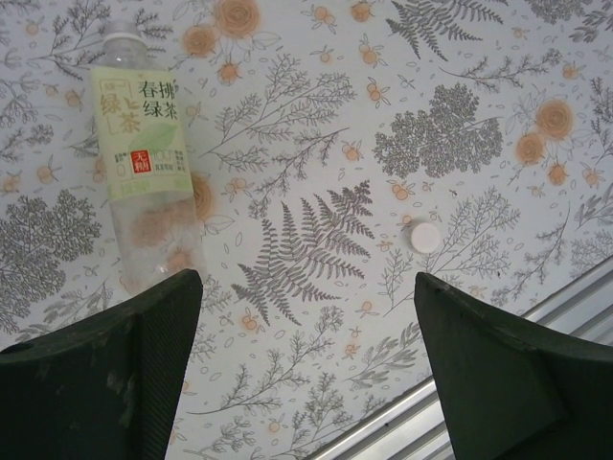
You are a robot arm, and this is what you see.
Query: The bright green label's position minus the fingertip position, in camera axes x right, y down, z forward, units of centimetres: what is it?
Result: (-11.9, -8.3, 12.3)
